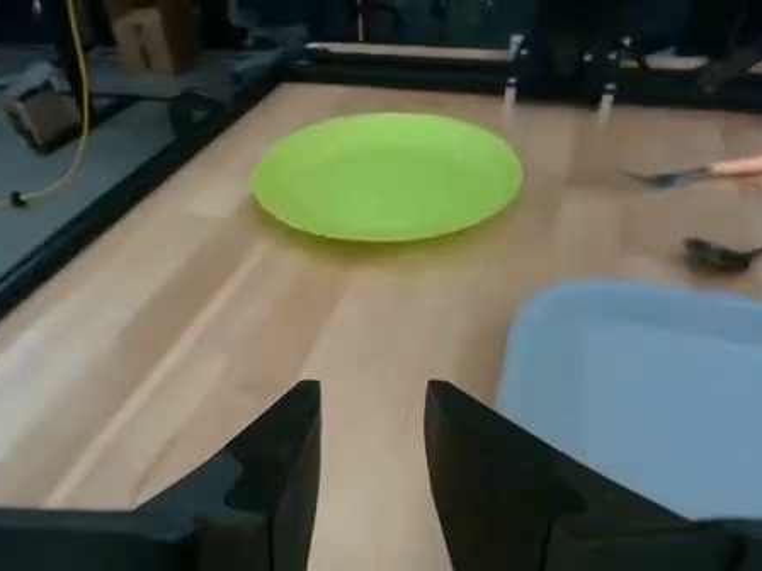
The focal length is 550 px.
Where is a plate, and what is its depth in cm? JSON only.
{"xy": [386, 177], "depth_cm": 55.4}
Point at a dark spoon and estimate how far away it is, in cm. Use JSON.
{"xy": [715, 257], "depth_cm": 40.6}
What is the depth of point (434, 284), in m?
0.42
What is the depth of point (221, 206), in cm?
54.2
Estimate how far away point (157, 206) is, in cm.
55.4
